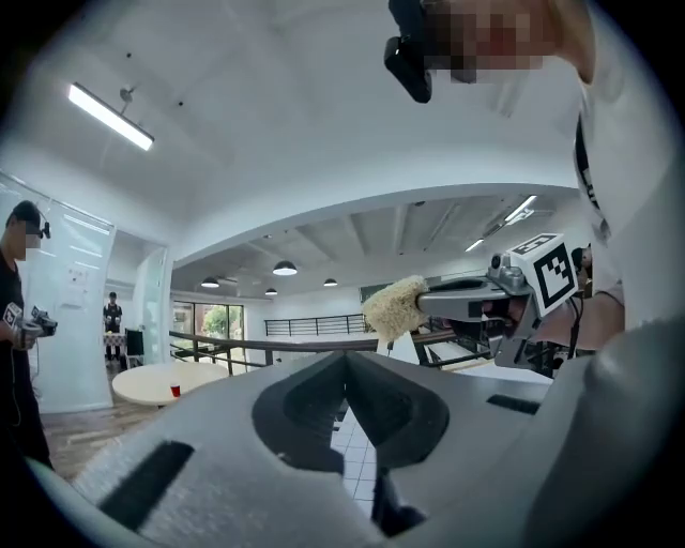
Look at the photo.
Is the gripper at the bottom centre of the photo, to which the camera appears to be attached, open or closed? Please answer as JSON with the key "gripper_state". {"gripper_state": "open"}
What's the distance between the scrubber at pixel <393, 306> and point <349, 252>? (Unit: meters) 6.52
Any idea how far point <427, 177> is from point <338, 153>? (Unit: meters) 0.96
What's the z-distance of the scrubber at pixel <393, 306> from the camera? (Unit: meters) 0.20
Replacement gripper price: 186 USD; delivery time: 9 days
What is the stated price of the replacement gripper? The stated price of the replacement gripper is 186 USD.
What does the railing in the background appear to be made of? Dark metal, apparently
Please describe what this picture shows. A wide-angle view from a gripper shows a bright indoor space with a railing, a round table bearing a red cup, several people, and another gripper device holding a fluffy, cream-coloured object.
